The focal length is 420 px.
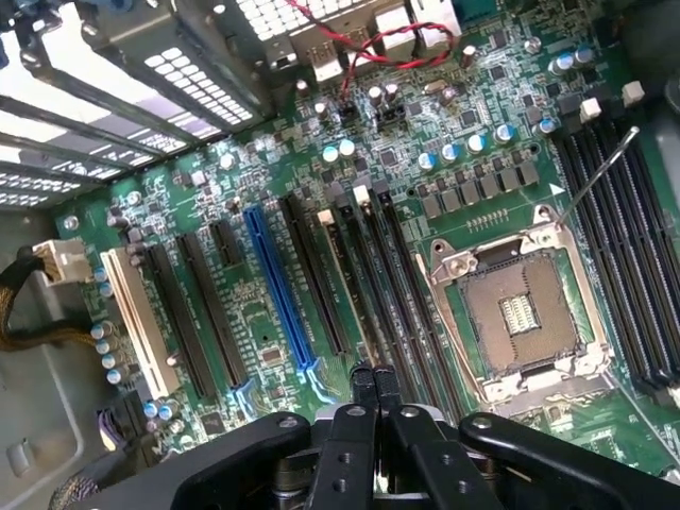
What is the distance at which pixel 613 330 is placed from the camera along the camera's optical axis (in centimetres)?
21.6

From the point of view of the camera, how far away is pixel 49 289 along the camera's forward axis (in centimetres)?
23.2

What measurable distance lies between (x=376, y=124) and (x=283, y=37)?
6.1cm

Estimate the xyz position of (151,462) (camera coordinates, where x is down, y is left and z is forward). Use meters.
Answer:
(0.115, 0.107, 0.235)

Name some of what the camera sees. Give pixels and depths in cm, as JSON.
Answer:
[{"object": "empty processor socket", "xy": [521, 312], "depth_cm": 21.9}]

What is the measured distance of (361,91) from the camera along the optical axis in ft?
0.721

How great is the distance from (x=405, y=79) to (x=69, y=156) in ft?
0.547

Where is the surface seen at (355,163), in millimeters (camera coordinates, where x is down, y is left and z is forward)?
(-52, -9, 223)

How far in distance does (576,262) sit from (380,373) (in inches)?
5.22

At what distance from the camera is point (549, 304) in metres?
0.216

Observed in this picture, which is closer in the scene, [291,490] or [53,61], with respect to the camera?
[291,490]

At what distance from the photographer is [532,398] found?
21.3cm

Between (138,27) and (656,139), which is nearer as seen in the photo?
(138,27)

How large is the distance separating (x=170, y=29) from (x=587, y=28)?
0.201 metres

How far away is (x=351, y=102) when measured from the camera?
0.202m

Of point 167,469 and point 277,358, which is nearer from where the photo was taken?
point 167,469

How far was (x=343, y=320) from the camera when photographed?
0.229 metres

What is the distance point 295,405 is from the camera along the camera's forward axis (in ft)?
0.771
